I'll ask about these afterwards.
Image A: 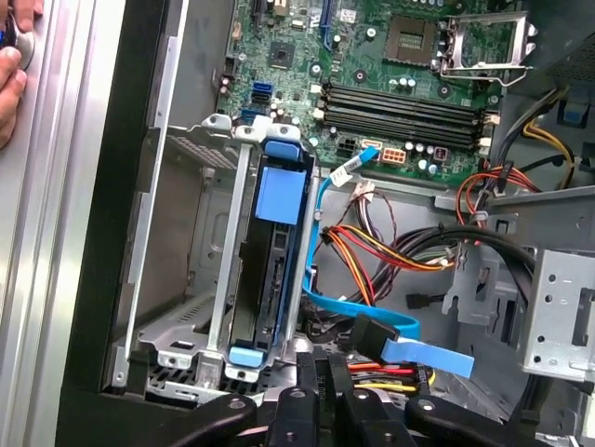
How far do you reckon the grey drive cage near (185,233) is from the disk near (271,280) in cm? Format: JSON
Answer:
{"answer_cm": 15.0}
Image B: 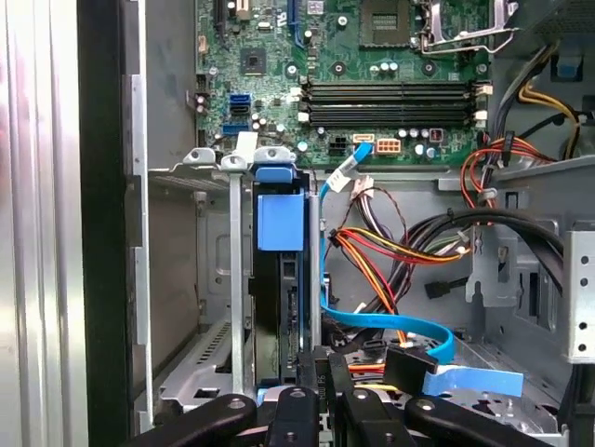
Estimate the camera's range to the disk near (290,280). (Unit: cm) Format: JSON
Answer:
{"answer_cm": 18.1}
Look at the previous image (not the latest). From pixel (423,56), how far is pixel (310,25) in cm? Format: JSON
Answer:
{"answer_cm": 10.5}
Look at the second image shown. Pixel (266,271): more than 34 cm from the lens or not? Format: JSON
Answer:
{"answer": false}
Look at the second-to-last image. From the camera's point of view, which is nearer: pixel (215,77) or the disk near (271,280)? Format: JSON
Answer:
{"answer": "disk near (271,280)"}
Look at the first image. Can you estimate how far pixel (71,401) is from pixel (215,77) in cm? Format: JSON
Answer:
{"answer_cm": 25.7}
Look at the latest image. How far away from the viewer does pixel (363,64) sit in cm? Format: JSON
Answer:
{"answer_cm": 31.1}
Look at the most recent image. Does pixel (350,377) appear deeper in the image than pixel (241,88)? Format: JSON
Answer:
{"answer": false}
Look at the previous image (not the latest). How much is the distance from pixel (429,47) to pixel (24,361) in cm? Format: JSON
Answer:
{"answer_cm": 48.3}
